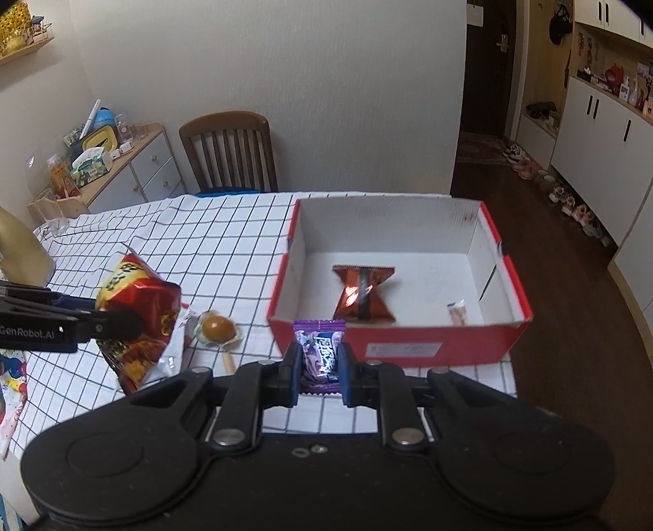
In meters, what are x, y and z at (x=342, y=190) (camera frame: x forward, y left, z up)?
(1.371, -0.101, 0.412)

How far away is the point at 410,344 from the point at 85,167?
1161mm

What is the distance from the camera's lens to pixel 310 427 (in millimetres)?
320

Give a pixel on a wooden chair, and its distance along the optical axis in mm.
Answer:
(228, 151), 1199 mm

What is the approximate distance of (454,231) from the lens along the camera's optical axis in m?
0.441

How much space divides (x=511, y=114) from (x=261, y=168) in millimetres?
2535

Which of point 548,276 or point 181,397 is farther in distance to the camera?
point 548,276

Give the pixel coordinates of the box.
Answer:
(399,347)

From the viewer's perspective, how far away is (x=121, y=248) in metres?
0.574

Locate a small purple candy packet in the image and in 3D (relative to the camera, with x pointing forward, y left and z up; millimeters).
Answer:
[320, 351], at (140, 0, -34)

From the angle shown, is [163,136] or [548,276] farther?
[548,276]

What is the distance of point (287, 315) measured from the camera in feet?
1.213

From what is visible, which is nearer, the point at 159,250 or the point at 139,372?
the point at 139,372

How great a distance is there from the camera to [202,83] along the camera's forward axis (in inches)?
38.69

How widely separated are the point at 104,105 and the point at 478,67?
9.333 feet

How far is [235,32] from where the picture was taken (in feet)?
2.709

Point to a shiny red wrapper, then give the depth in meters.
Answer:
[361,291], 0.379 meters

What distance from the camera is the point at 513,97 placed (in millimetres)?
2044

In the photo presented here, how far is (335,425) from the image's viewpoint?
1.046 feet

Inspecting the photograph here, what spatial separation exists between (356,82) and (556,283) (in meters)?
1.427

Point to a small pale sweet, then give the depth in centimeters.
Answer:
(457, 312), 39.3 centimeters

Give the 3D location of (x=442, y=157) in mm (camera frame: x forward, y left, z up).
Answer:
(1193, -537, 539)
